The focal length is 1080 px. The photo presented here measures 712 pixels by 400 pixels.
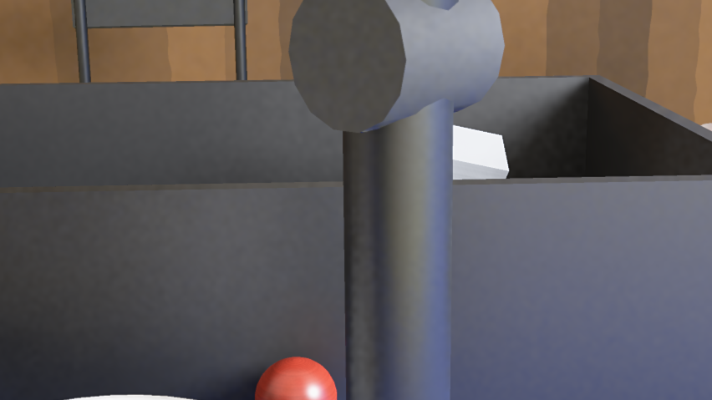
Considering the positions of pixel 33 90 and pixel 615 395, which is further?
pixel 33 90

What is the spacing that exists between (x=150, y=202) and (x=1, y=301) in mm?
90

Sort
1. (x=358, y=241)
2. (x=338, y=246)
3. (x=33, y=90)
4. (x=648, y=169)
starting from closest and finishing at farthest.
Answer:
(x=358, y=241) < (x=338, y=246) < (x=648, y=169) < (x=33, y=90)

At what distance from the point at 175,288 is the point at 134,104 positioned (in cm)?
39.8

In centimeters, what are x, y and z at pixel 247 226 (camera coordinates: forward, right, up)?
(52.3, -5.2, -1.3)

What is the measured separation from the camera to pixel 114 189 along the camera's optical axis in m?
0.519

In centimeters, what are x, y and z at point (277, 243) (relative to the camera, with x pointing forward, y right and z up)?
(52.6, -3.8, -2.1)

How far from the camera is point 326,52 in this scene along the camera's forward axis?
0.394 m

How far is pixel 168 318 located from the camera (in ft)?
1.749

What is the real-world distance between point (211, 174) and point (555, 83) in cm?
29.9

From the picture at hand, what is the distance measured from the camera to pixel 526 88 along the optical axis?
35.60 inches

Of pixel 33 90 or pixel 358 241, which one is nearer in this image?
pixel 358 241

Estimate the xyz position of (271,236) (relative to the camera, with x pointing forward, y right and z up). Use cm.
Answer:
(52.5, -4.1, -1.8)

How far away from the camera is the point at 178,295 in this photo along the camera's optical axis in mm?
530

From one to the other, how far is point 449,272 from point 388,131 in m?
0.065

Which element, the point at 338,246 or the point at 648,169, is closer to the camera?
the point at 338,246

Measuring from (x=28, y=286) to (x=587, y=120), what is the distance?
0.534 metres

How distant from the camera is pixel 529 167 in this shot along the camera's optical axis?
36.24 inches

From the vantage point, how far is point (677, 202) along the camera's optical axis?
528 mm

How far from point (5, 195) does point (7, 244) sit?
0.079 feet

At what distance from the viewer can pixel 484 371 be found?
54.6cm

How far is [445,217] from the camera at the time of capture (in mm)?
414

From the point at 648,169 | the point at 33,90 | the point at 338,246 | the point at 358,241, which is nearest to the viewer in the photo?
the point at 358,241
